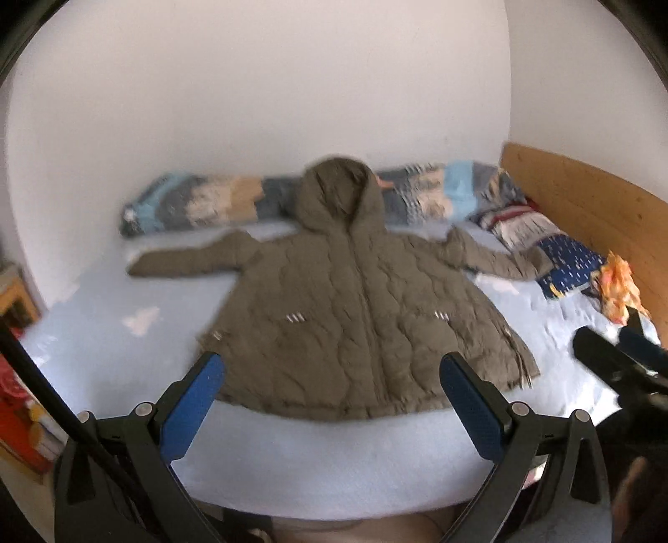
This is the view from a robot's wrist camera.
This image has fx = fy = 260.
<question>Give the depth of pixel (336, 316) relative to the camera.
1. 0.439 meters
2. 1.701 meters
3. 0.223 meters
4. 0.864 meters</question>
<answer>1</answer>
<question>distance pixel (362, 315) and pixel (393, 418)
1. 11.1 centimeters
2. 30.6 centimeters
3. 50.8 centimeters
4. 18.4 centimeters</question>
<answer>4</answer>
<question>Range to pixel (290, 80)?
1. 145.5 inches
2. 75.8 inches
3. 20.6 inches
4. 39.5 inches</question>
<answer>4</answer>
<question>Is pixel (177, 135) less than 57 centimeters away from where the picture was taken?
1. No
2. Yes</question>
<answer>1</answer>
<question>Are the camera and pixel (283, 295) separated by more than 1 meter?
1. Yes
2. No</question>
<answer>2</answer>
